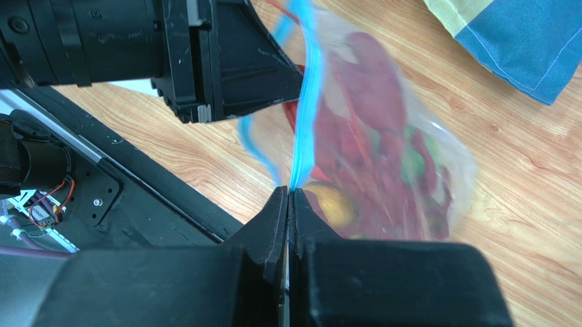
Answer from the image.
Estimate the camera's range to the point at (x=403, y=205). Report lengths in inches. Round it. 13 in
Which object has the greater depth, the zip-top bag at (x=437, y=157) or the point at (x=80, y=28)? The zip-top bag at (x=437, y=157)
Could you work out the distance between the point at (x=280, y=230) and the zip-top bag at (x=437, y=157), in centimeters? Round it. 30 cm
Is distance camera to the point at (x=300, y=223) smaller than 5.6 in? Yes
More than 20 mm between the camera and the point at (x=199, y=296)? Yes
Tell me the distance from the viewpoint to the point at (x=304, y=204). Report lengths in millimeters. 121 mm
